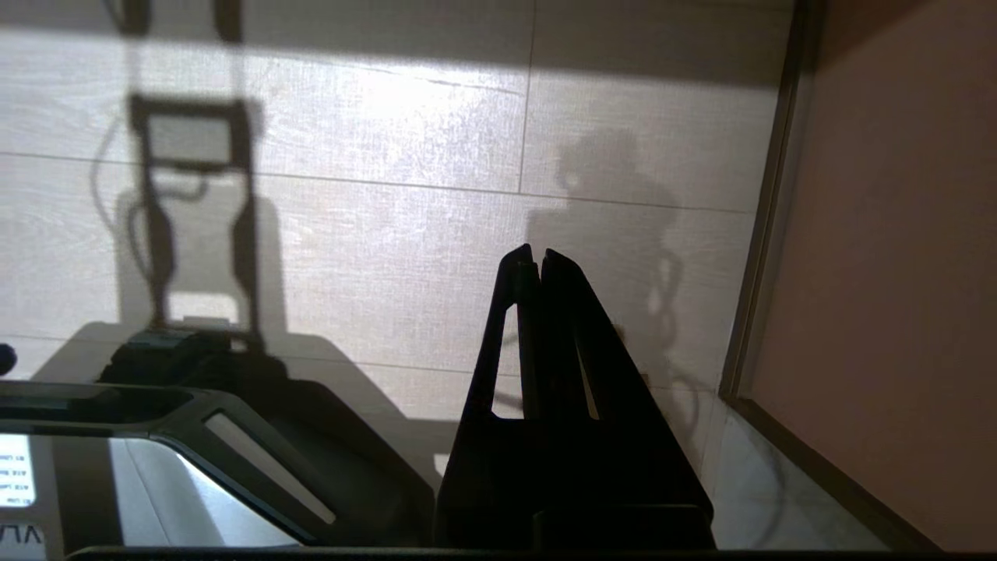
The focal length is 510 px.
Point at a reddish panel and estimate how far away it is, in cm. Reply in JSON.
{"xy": [895, 273], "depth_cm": 34.9}
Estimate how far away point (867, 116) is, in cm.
38.7
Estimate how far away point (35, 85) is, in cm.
50.2
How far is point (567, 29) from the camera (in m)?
0.489
